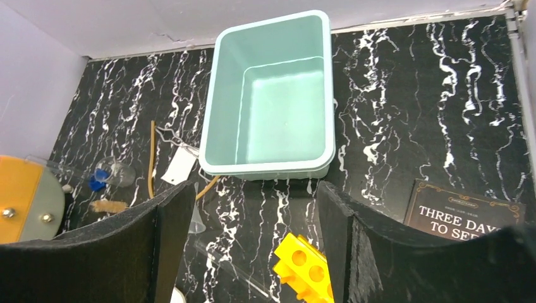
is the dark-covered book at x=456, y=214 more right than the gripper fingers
yes
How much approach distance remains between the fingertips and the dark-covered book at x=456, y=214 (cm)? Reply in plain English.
11.3 centimetres.
